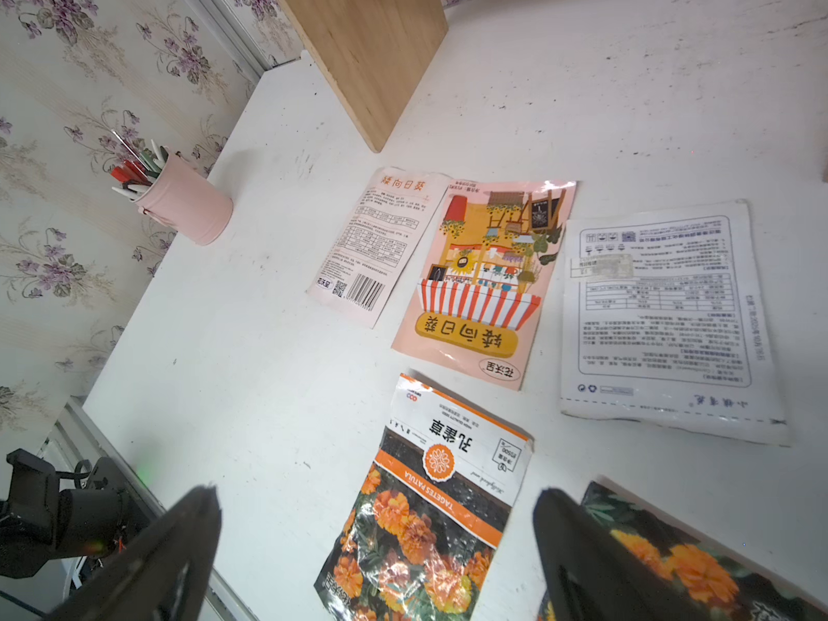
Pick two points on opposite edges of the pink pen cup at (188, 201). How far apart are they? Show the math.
Actual size ~ 8.7 cm
Edges: (169, 227), (206, 180)
Size in the image = sqrt((206 - 169)**2 + (227 - 180)**2) = 60 px
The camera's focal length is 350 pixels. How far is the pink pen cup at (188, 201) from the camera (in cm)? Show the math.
Distance = focal length * actual size / size in the image = 350 * 8.7 / 60 = 50.7 cm
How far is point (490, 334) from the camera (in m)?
0.282
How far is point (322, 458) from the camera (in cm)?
31.7
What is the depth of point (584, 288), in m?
0.259
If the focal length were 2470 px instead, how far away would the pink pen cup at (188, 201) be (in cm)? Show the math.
Distance = focal length * actual size / size in the image = 2470 * 8.7 / 60 = 358.1 cm
